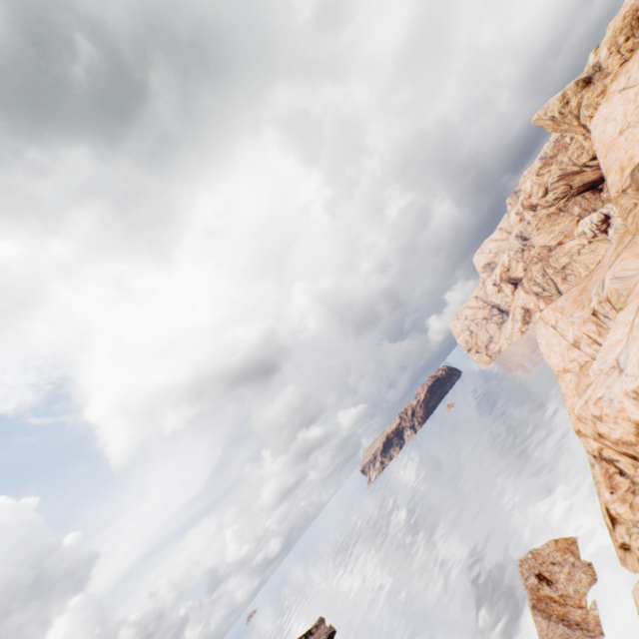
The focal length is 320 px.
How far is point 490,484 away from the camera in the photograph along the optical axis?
6612cm

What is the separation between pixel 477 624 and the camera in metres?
41.6

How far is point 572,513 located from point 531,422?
3239cm

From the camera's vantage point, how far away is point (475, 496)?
68250 millimetres

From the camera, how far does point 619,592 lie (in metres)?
29.4

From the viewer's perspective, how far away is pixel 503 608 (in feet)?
131

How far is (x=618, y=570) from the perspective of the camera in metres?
30.9

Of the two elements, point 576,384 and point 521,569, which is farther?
point 521,569

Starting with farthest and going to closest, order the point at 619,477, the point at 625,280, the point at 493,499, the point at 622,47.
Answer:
the point at 622,47 → the point at 493,499 → the point at 619,477 → the point at 625,280

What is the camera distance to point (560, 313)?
33031 mm

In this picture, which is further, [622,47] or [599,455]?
[622,47]

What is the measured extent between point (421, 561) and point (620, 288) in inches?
2827

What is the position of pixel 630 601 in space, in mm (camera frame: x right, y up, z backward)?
(27348, -24802, -28094)

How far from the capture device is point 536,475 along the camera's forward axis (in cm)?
5419

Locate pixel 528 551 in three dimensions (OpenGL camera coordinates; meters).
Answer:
(26.33, -29.22, -40.22)

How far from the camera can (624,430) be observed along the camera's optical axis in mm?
12688

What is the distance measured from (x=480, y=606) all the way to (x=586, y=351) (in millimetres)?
38158

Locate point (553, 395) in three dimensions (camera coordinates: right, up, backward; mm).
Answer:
(51526, -16809, -70312)

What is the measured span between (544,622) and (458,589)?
74.3 feet

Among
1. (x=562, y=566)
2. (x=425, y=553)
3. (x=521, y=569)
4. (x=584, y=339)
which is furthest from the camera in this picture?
(x=425, y=553)

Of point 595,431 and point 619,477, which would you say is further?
point 619,477

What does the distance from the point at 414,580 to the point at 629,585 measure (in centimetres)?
4707

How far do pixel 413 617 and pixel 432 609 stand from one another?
5.77 meters
